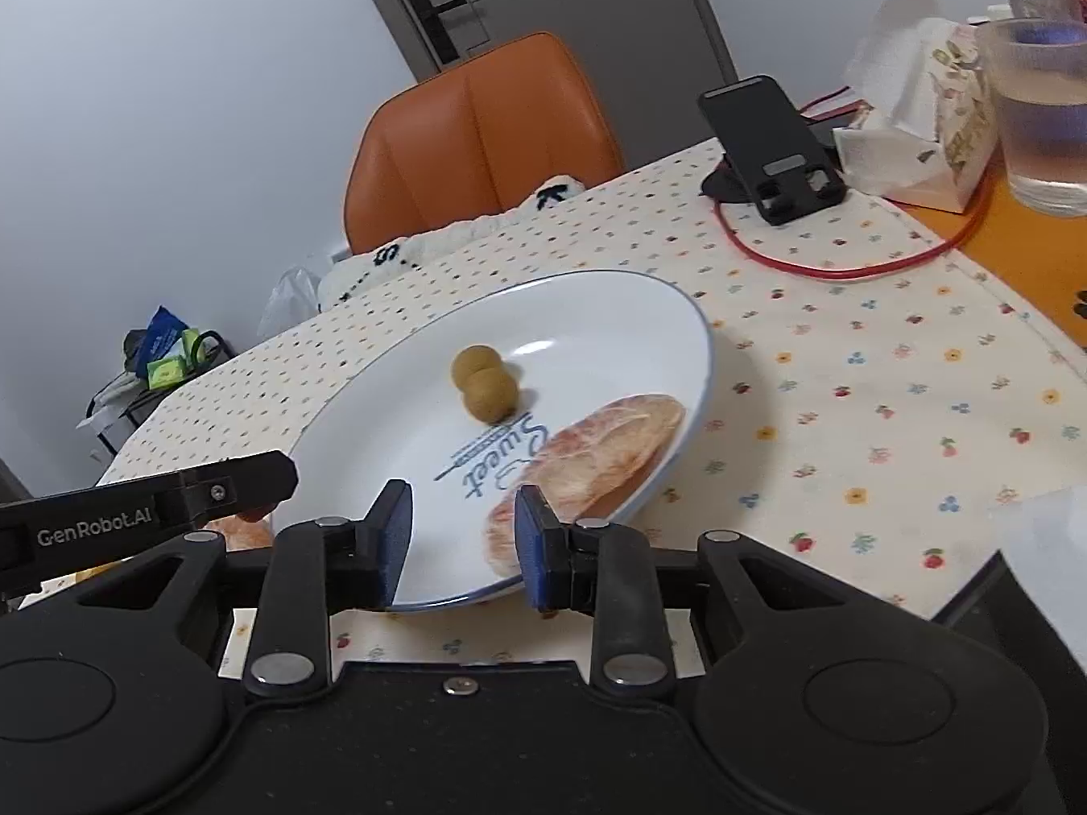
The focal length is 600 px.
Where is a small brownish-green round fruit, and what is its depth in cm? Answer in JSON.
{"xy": [481, 356], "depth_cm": 31.2}
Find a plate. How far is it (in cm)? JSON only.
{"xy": [584, 341], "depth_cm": 29.8}
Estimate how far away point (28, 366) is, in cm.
211.1
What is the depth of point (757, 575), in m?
0.078
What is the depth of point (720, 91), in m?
0.371
